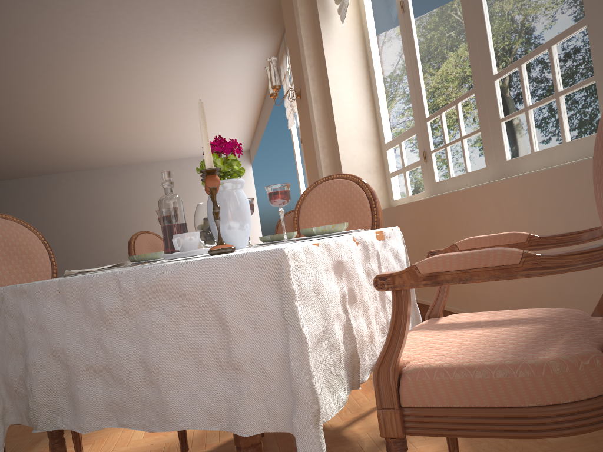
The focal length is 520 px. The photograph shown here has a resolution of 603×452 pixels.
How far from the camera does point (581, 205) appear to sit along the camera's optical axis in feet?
5.94

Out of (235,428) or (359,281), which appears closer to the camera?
(235,428)

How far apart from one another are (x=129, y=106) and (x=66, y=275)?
8725mm

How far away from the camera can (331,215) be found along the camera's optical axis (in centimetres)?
217

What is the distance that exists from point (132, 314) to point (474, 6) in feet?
7.69

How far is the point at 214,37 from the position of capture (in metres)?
8.26

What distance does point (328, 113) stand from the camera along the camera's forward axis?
4363mm

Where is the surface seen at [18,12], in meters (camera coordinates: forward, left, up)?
(6.57, 3.56, 2.77)

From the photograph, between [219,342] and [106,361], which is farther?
[106,361]

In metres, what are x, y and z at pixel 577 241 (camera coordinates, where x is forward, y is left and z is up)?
(1.21, -0.64, -0.02)

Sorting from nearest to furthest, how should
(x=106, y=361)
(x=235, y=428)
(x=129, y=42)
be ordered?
1. (x=235, y=428)
2. (x=106, y=361)
3. (x=129, y=42)

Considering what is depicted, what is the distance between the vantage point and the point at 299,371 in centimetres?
83

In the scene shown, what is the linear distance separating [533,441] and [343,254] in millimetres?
937

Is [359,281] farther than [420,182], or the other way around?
[420,182]

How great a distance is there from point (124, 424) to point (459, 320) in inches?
30.9

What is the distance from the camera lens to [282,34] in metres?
8.55

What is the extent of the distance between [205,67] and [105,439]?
8446 millimetres

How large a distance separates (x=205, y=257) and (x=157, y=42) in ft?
26.1

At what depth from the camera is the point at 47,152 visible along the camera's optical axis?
1441cm

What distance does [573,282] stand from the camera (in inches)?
75.3

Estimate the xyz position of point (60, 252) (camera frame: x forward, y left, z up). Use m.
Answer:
(17.65, 8.15, -0.67)

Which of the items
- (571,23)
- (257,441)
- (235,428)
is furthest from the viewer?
(571,23)

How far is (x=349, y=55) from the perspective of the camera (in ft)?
13.9
